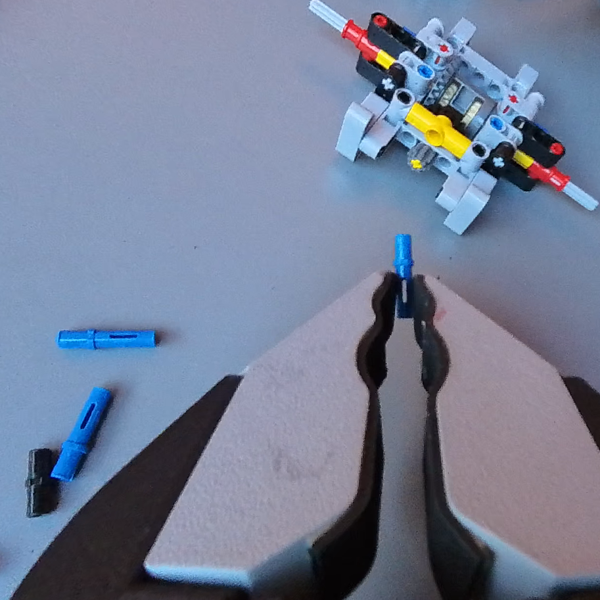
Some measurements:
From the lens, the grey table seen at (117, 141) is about 19.5 centimetres away.
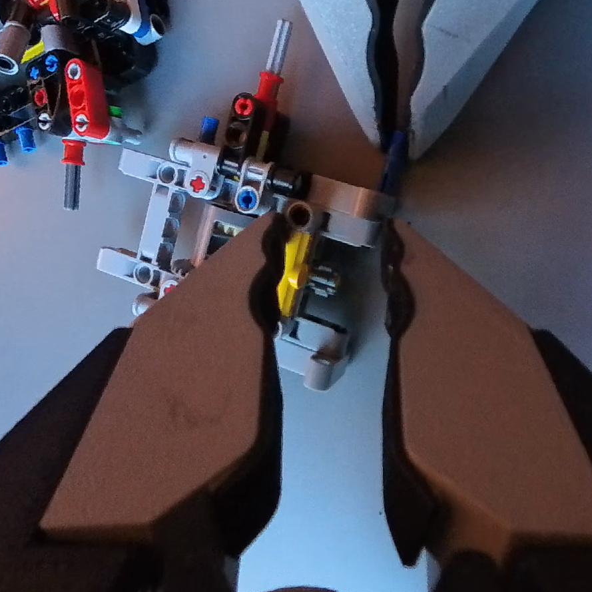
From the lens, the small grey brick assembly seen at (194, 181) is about 15.4 centimetres away.
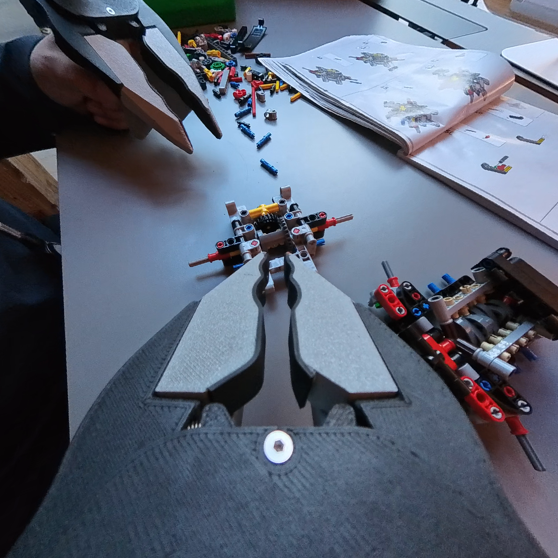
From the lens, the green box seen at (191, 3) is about 41.7 centimetres away.
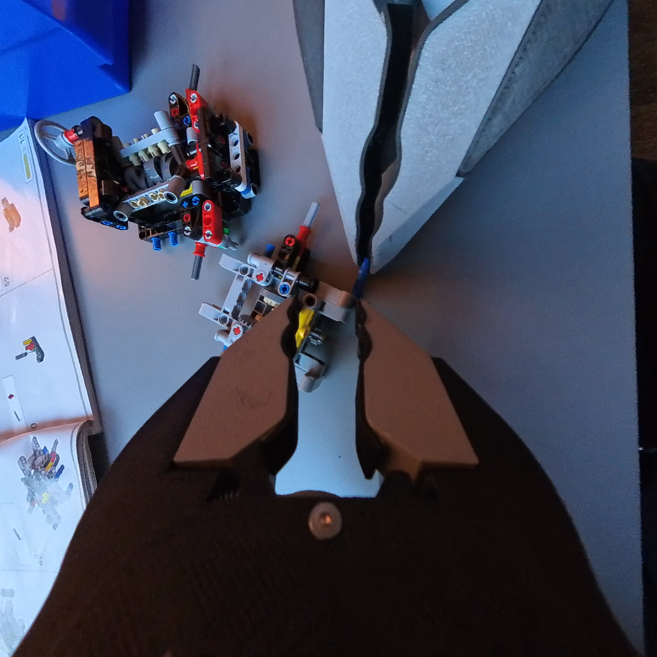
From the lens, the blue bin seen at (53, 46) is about 16.8 centimetres away.
